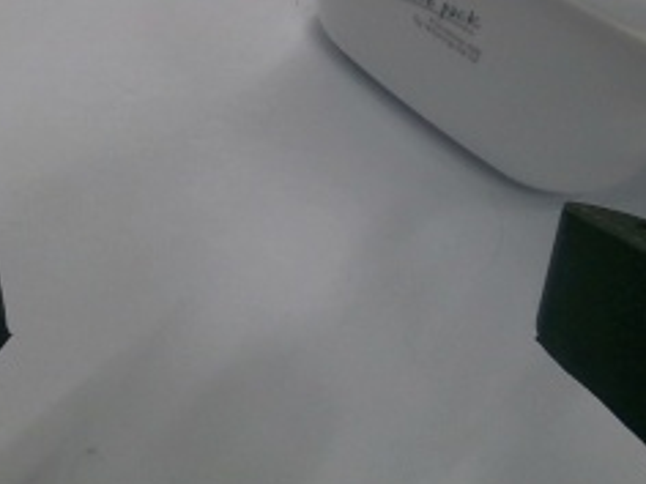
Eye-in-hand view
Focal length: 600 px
Input: Which sits closer to the camera, the point at (121, 373) or the point at (381, 181), in this frame?
Output: The point at (121, 373).
Input: Please report the distance between the lens and the container at (554, 47).
Output: 13.7 cm.
Input: which one is more distant the point at (91, 324) or the point at (127, 132)
Output: The point at (127, 132).
Input: What is the true 3D distance from the point at (127, 132) to the container at (554, 47)?
Output: 10.6 cm.
Input: What's the camera depth reading for the point at (247, 321)?
Output: 13.8 cm.
